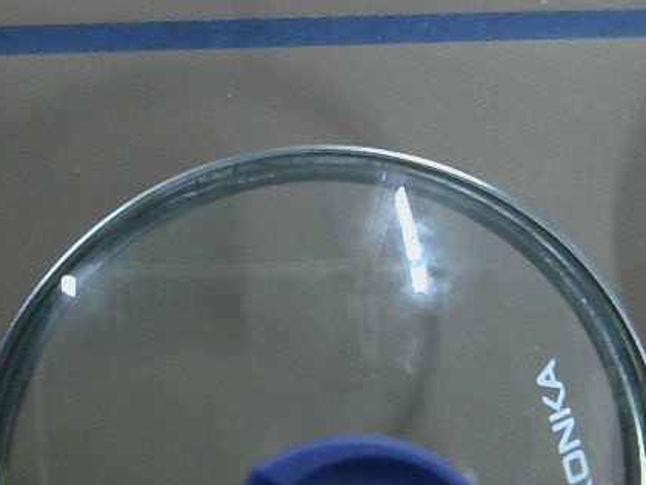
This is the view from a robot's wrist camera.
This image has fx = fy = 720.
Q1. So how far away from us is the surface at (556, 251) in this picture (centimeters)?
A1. 21.6 centimeters.

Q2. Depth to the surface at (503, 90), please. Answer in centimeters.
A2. 25.4 centimeters.

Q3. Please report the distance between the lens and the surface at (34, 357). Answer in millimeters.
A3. 207 millimeters.

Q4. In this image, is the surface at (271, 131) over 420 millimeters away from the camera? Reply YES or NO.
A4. NO.

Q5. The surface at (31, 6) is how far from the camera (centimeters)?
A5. 23.9 centimeters.

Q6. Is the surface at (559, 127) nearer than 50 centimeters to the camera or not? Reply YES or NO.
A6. YES.

